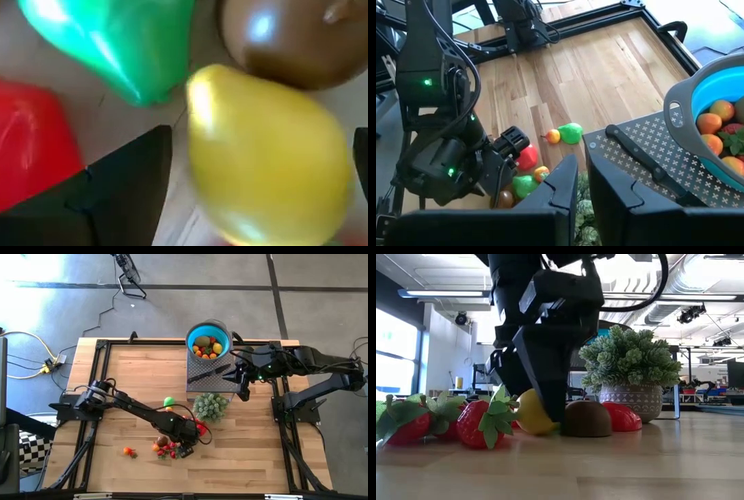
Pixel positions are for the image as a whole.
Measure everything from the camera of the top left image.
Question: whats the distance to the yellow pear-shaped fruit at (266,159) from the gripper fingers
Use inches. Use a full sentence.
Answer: The gap from the gripper tips to the yellow pear-shaped fruit at (266,159) is around 1.2 inches.

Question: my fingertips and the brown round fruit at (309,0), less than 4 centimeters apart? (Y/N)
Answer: N.

